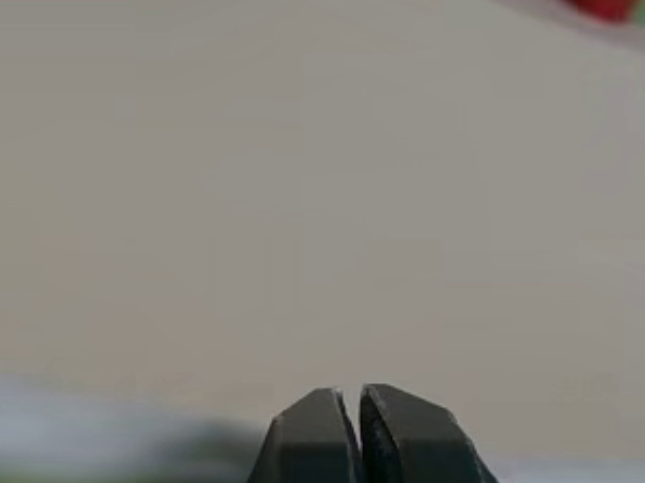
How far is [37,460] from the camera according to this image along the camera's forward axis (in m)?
0.085

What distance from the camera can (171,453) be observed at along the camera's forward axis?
9.3cm

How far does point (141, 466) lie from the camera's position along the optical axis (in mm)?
90

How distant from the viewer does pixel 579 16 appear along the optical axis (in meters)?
0.518

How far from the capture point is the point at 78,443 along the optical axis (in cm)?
8.9

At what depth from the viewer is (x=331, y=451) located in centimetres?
7.5

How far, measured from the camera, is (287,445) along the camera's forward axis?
0.076m
